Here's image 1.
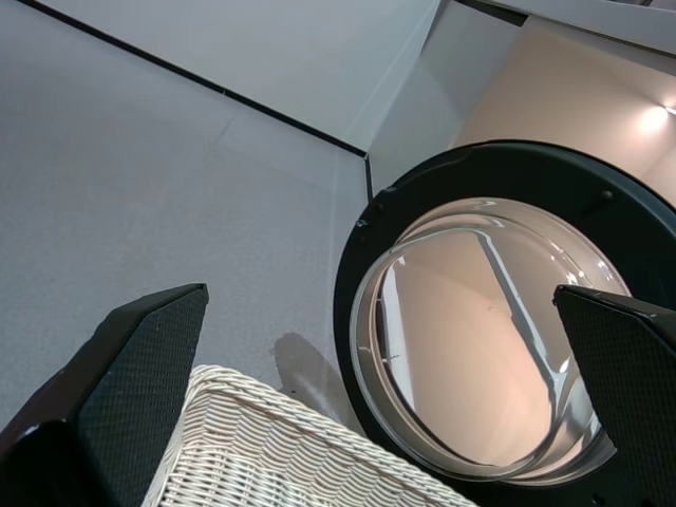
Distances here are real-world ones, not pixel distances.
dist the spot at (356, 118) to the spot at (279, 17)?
0.45m
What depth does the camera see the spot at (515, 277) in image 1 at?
0.38m
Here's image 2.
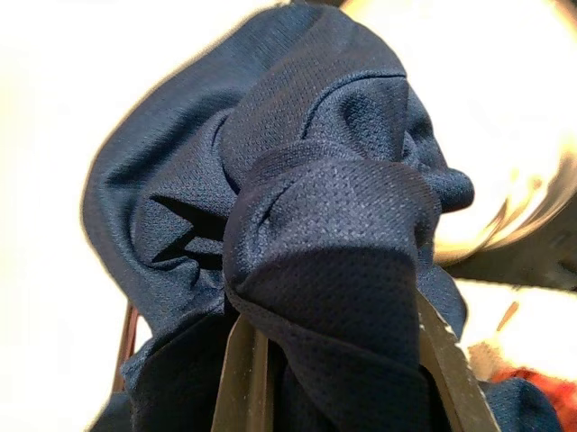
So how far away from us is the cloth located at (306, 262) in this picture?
0.07m
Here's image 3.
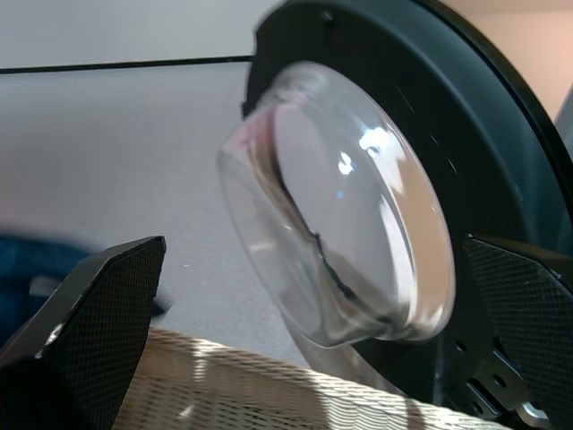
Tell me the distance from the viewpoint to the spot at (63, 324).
0.06m
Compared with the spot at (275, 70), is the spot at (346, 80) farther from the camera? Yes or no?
no
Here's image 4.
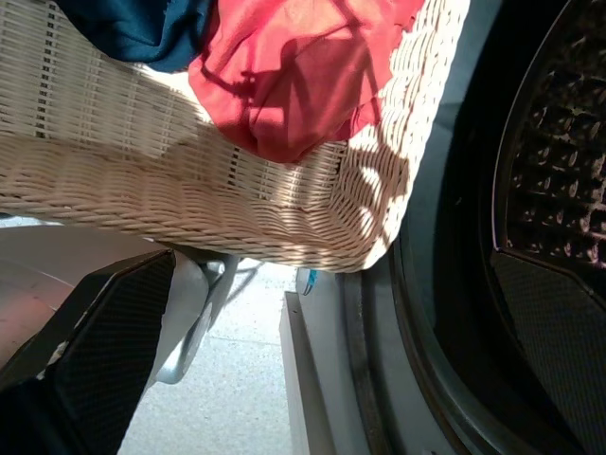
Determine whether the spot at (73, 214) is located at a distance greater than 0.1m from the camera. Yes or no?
yes
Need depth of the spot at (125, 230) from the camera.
0.20m
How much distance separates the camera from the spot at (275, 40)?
0.23m
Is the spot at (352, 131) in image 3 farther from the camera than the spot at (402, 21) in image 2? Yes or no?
no
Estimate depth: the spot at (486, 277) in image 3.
0.10m
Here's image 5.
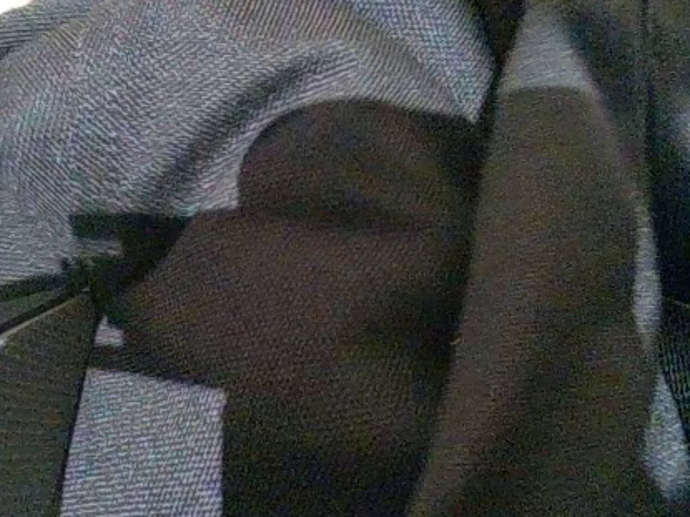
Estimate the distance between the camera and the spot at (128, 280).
0.10m
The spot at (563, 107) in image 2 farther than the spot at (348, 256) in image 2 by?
0.19m
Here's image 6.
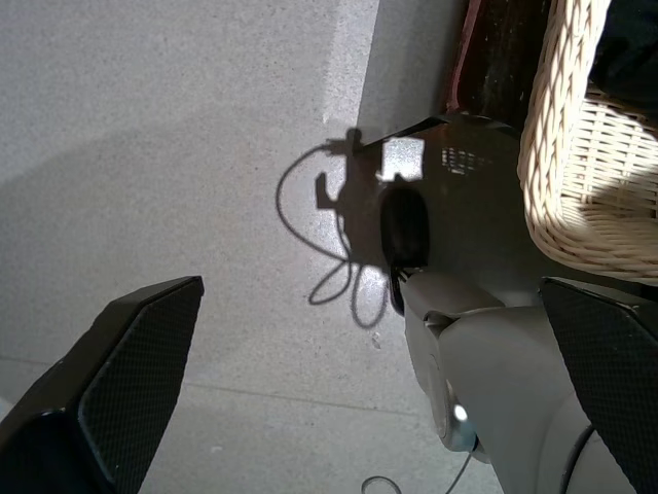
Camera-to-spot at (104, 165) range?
0.57m
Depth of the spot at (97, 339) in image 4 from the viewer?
0.07m
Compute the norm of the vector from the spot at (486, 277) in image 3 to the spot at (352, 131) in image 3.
0.15m
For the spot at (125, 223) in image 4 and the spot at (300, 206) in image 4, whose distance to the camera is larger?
the spot at (300, 206) in image 4
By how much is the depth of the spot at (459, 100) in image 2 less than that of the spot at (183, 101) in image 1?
1.09m
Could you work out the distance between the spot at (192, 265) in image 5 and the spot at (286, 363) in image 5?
0.02m
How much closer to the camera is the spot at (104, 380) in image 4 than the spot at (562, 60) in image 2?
0.18m
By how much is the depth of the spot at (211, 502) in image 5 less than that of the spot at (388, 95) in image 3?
0.13m
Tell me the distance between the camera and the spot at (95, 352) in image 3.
0.07m
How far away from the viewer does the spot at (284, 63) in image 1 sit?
1.52m
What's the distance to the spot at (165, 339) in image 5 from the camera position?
0.09m
